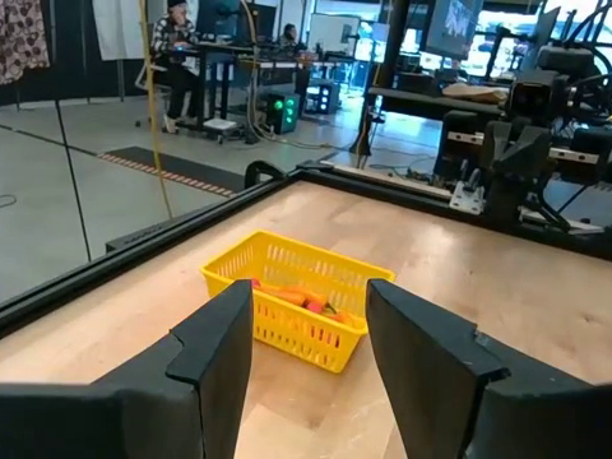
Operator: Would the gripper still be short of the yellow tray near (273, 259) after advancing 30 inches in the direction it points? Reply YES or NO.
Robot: NO
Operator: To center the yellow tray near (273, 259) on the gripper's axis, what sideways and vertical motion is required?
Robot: 0.010 meters left and 0.121 meters down
